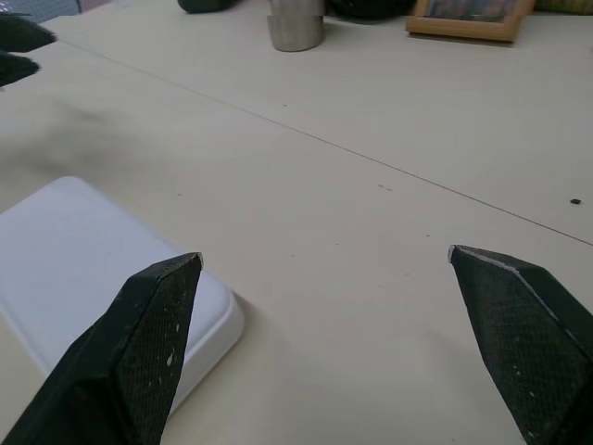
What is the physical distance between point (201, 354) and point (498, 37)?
444mm

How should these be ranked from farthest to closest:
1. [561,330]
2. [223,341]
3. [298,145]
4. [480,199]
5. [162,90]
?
[162,90], [298,145], [480,199], [223,341], [561,330]

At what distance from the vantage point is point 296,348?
189 mm

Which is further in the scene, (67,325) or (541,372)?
(67,325)

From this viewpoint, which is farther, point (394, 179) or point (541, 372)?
point (394, 179)

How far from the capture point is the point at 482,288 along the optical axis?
8.6 centimetres

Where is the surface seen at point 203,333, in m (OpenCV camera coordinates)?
(-0.044, 0.055, 0.179)

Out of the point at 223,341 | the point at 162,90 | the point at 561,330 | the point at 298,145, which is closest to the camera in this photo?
the point at 561,330

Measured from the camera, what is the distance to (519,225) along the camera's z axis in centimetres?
23.2

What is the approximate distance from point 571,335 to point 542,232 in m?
0.200

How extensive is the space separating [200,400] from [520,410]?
145mm

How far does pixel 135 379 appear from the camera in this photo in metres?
0.062

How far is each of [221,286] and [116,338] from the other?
14.0 cm

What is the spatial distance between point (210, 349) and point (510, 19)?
0.448 metres

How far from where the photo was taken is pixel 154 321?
0.228ft

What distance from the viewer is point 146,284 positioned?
0.241 ft

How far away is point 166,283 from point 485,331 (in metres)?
0.073

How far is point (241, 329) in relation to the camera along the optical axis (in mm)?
195

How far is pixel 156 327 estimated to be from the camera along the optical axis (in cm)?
7.0

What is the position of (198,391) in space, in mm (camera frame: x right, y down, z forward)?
(-46, 84, 178)

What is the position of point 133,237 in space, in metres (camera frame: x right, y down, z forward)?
(-0.099, 0.010, 0.226)

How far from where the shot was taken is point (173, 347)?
8.0 centimetres

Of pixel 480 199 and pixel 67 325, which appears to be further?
pixel 480 199
